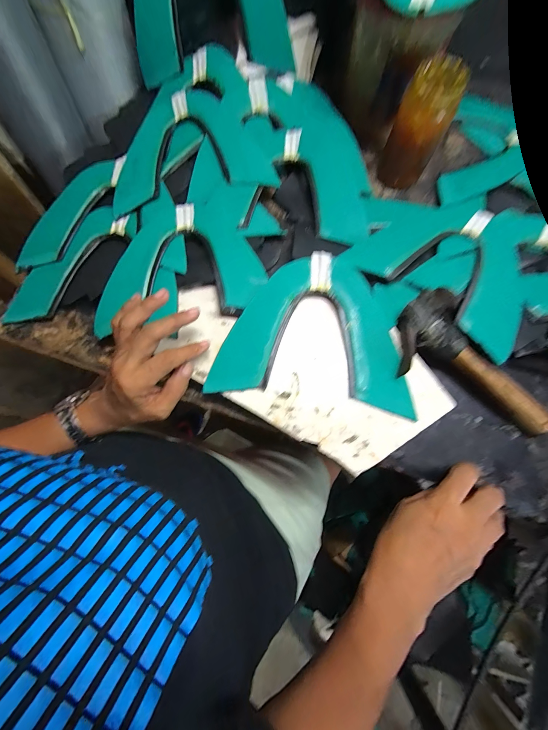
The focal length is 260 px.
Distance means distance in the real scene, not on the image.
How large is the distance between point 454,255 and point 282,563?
1.498ft

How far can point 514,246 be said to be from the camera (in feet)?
1.06

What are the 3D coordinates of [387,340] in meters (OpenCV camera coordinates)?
(0.127, -0.028, 0.295)

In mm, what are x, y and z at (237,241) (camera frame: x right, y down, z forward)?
(-46, -156, 331)

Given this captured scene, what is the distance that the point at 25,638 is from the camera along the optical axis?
0.12 m

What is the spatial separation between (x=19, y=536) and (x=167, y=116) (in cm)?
49.4

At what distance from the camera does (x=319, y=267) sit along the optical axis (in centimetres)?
30.3

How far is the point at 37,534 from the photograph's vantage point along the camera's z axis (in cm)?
15.0

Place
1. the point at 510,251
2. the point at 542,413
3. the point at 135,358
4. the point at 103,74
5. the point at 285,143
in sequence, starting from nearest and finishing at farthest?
1. the point at 135,358
2. the point at 542,413
3. the point at 510,251
4. the point at 285,143
5. the point at 103,74

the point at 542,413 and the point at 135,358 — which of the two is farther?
the point at 542,413

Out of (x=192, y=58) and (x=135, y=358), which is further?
(x=192, y=58)

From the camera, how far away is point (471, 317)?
11.68 inches

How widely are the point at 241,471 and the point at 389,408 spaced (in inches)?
9.91

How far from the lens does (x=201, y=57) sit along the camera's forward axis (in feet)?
1.19

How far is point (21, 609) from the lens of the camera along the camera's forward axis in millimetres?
120

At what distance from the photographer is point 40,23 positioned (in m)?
0.35

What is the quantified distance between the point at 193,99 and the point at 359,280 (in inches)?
13.79

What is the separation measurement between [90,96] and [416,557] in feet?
2.63

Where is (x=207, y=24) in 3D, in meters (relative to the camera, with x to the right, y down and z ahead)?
(-0.089, -0.458, 0.356)

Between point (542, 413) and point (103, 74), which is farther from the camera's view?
point (103, 74)

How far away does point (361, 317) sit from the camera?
294 mm

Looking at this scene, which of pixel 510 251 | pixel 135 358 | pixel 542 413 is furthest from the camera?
pixel 510 251

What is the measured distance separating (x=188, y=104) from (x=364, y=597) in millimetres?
605
